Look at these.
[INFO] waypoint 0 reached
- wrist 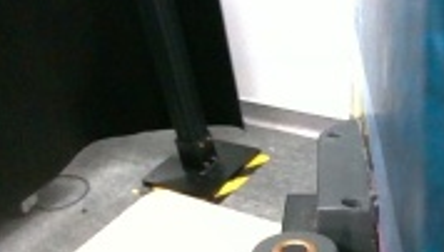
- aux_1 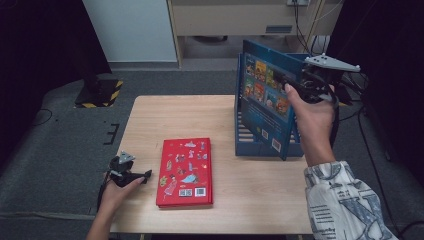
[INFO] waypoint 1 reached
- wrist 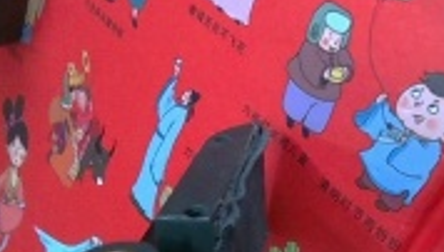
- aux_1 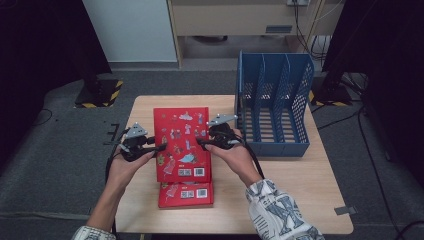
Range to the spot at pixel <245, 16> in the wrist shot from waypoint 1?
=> Approx. 0.10m
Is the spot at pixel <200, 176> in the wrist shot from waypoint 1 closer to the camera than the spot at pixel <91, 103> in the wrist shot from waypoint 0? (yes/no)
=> Yes
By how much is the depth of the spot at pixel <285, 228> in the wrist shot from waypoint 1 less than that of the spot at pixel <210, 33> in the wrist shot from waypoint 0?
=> 1.57m
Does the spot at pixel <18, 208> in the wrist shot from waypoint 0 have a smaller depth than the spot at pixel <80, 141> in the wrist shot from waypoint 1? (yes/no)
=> No
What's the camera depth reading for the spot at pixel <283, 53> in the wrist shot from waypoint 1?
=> Approx. 0.09m
